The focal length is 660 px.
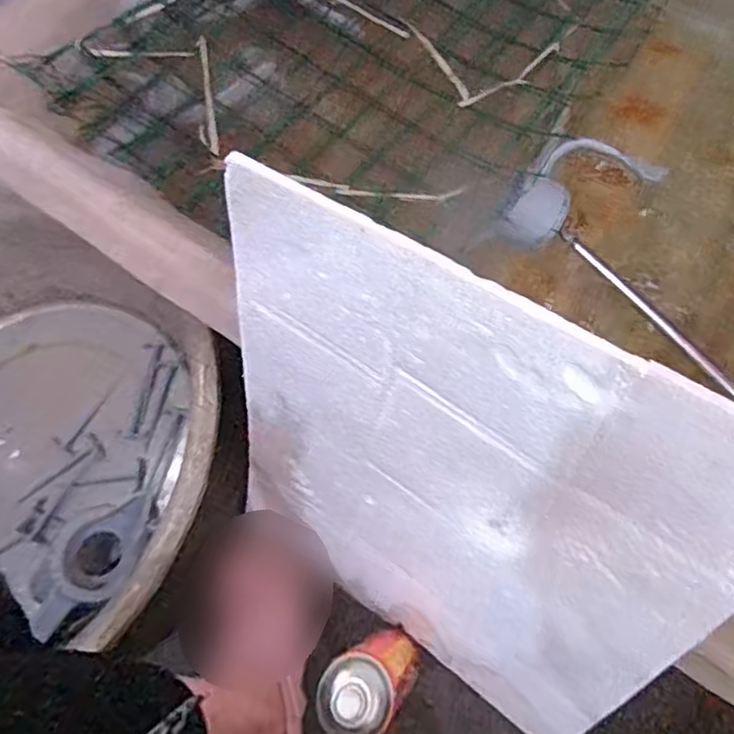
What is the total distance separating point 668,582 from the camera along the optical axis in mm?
451

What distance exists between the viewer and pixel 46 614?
0.72m

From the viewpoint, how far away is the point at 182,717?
0.51 meters

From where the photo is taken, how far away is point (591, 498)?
44.5 centimetres

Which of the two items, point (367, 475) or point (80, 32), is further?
point (80, 32)

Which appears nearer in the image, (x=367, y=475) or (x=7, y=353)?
(x=367, y=475)

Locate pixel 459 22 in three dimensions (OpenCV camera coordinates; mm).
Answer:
(116, -437, 761)

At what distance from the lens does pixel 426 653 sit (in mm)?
783

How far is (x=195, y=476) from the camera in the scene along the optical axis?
0.71 metres

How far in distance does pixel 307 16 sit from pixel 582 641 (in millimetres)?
740

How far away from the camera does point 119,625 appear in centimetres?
68.4

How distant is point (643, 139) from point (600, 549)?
1.721ft

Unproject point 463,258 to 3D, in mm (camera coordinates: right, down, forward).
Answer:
(103, -117, 683)

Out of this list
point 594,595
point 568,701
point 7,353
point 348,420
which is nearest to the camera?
point 594,595

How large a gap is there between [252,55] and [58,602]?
619 mm

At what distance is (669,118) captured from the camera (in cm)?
76.1

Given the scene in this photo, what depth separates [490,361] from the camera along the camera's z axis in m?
0.42

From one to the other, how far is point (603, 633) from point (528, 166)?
17.30 inches

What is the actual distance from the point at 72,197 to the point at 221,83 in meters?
0.23

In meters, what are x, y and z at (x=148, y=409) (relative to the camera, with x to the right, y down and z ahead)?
(-0.273, 0.042, 0.912)

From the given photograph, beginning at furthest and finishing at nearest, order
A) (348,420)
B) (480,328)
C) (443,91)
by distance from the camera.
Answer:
1. (443,91)
2. (348,420)
3. (480,328)

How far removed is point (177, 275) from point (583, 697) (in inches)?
21.26

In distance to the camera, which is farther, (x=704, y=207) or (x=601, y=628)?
(x=704, y=207)
